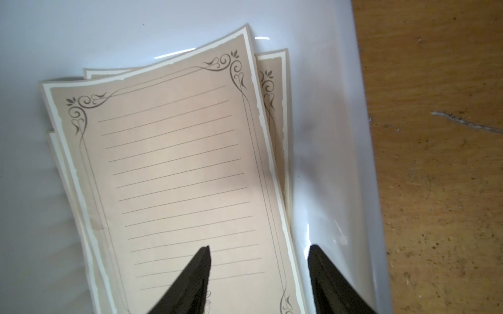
(1) how do i move the hand so it points straight at the stationery paper at [177, 177], left/right and up/down
[centimetres] Just the number. Use signs: + is right and up.
Solution: [-7.1, 0.1]
(2) How much more forward travel do the fingers need to be level with the stationery paper at [177, 177]? [centimetres] Just the number.
Solution: 7.1
